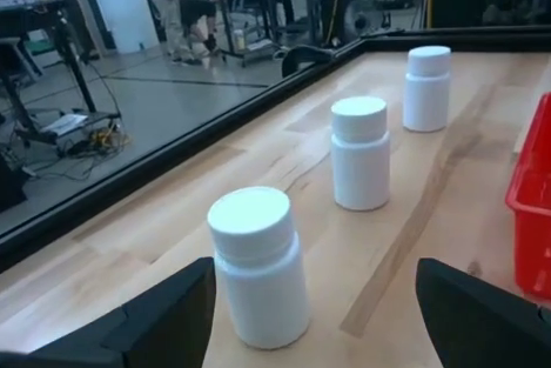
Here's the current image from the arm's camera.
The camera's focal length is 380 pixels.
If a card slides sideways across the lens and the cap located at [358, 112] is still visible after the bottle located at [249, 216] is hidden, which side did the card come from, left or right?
left
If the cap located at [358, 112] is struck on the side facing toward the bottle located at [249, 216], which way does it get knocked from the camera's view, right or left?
right
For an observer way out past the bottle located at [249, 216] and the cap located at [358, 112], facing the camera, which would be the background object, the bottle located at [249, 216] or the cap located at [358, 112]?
the bottle
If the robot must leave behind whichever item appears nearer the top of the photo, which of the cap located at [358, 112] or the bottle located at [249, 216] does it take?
the bottle
